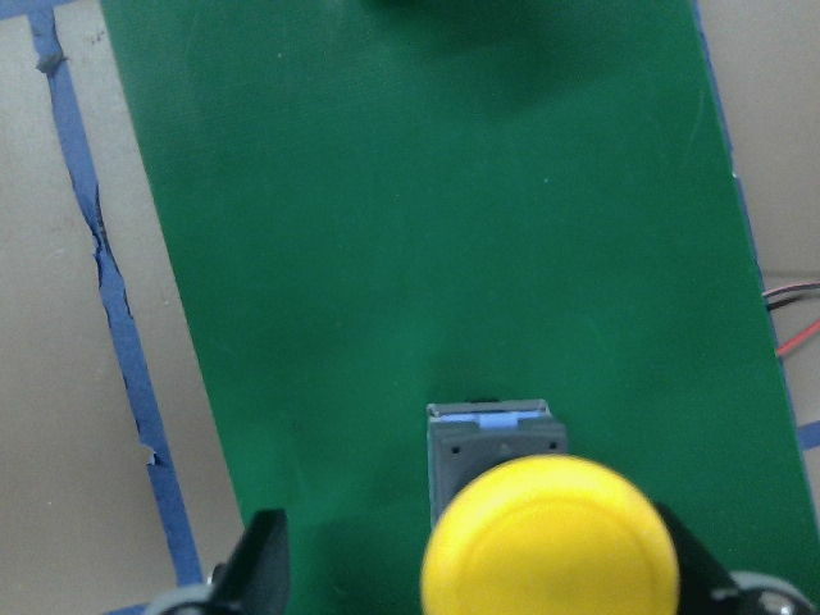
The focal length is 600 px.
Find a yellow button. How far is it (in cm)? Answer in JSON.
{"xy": [551, 534], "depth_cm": 10.0}
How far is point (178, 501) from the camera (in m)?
0.229
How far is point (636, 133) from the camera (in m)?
0.156
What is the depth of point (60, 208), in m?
0.225
